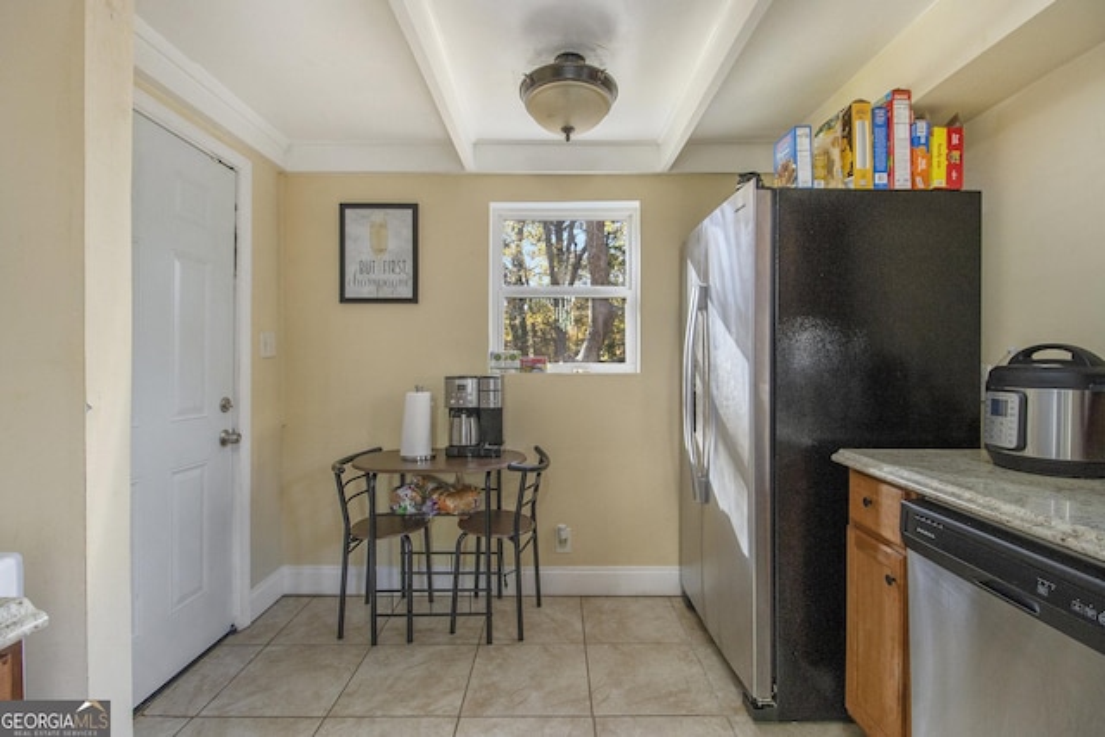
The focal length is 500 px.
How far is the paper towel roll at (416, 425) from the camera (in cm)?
234.2
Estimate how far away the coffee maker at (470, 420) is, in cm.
239.6
